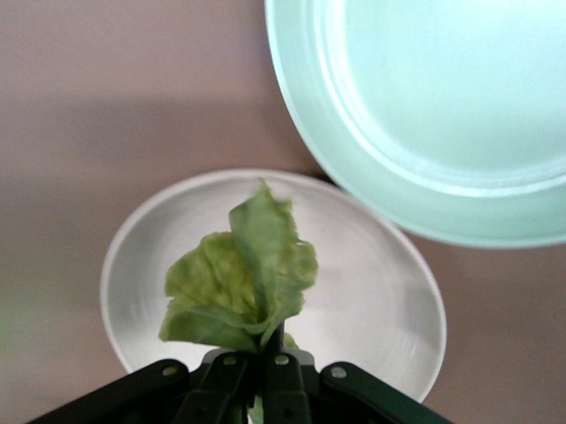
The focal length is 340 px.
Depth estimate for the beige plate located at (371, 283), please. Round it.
~7 in
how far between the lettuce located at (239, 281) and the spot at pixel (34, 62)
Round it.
~6 in
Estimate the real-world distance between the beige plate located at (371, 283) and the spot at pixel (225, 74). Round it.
~5 in
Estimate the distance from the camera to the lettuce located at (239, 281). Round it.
~5 in
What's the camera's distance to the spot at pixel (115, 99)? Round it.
~7 in
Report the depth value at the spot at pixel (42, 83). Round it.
~7 in
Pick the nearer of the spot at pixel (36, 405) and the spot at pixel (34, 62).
The spot at pixel (34, 62)
